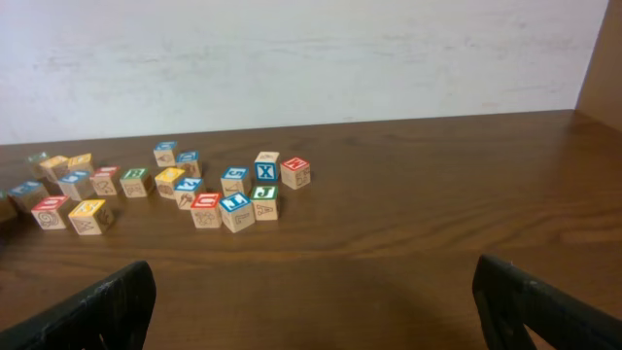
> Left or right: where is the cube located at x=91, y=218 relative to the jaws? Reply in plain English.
For the cube located at x=91, y=218, it's left.
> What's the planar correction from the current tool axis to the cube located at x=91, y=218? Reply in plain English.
Move 0.250 meters to the left and 0.125 meters down.
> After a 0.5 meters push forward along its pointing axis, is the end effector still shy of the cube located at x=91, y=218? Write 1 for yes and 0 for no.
0
